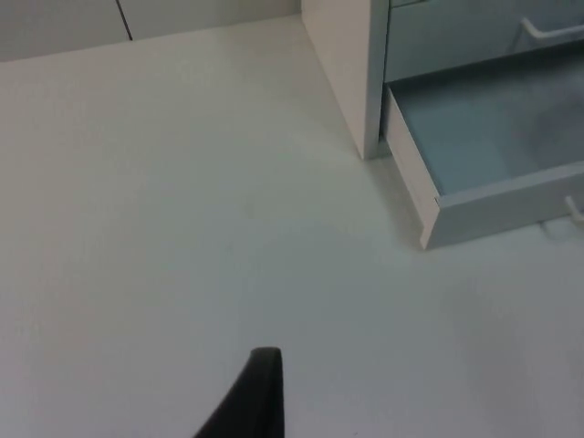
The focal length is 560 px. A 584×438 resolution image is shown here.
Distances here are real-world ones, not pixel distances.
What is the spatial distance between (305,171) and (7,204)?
0.31 meters

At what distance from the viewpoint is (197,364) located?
1.525 ft

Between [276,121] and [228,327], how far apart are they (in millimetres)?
255

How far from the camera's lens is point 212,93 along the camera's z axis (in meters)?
0.67

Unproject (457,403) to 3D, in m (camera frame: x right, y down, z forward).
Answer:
(0.125, 0.134, 0.434)

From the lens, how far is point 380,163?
1.917 ft

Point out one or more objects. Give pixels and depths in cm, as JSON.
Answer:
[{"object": "open drawer", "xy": [474, 151], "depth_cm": 55.9}]

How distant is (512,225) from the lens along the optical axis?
51.8cm

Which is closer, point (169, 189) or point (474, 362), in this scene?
point (474, 362)

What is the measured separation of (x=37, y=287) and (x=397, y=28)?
39.2cm

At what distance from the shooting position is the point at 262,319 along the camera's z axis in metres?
0.49

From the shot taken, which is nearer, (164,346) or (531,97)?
(164,346)

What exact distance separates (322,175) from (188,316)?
0.20 metres

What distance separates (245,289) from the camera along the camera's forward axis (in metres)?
0.50

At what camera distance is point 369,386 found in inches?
17.55

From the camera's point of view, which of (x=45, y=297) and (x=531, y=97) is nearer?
(x=45, y=297)

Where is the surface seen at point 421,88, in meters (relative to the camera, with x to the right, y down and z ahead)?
(0.134, -0.150, 0.599)

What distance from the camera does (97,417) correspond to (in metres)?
0.44
